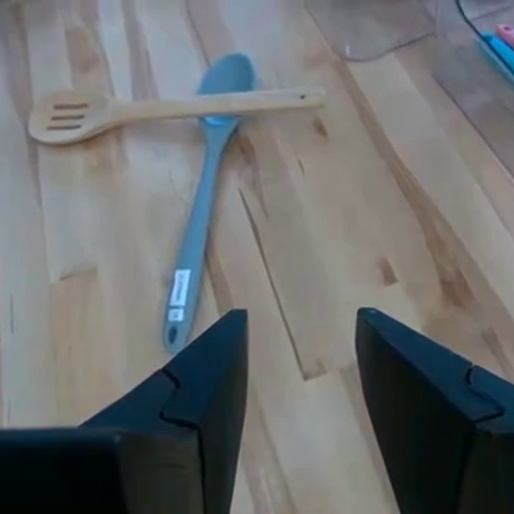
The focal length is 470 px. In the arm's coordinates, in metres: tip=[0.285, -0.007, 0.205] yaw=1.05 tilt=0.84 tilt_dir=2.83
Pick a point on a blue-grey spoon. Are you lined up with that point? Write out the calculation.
Blue-grey spoon: pixel (207, 187)
Going straight down, the gripper lands at: (358, 427)
Offset right in the image ≈ -0.106 m
Offset up in the image ≈ 0.186 m
Image right, in the arm's axes = (cos(yaw), sin(yaw)) = (cos(1.05), sin(1.05)) = (0.498, 0.867)
Image up, in the arm's axes = (-sin(yaw), cos(yaw)) = (-0.867, 0.498)
Move = offset right × image right + offset up × image up = -0.106 × (0.498, 0.867) + 0.186 × (-0.867, 0.498) = (-0.214, 0.001) m
Target = tip + move = (0.285, -0.007) + (-0.214, 0.001) = (0.071, -0.006) m
Distance to move = √((-0.214)² + 0.001²) = 0.214 m
Lined up (within 0.02 m)? 0.214 ≥ 0.02, so no
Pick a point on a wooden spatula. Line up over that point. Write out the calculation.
Wooden spatula: pixel (170, 107)
Going straight down, the gripper lands at: (358, 427)
Offset right in the image ≈ -0.143 m
Offset up in the image ≈ 0.267 m
Image right, in the arm's axes = (cos(yaw), sin(yaw)) = (cos(1.05), sin(1.05)) = (0.498, 0.867)
Image up, in the arm's axes = (-sin(yaw), cos(yaw)) = (-0.867, 0.498)
Move = offset right × image right + offset up × image up = -0.143 × (0.498, 0.867) + 0.267 × (-0.867, 0.498) = (-0.303, 0.009) m
Target = tip + move = (0.285, -0.007) + (-0.303, 0.009) = (-0.018, 0.002) m
Distance to move = √((-0.303)² + 0.009²) = 0.303 m
Already lined up (within 0.02 m)? 0.303 ≥ 0.02, so no
